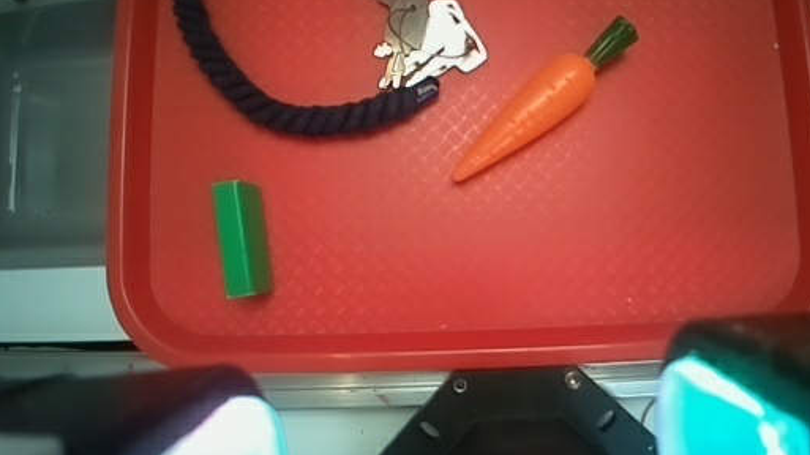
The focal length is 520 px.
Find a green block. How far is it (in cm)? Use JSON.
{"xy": [240, 239], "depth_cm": 26.9}
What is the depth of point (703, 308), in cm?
28.8
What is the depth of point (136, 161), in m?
0.286
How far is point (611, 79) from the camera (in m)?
0.298
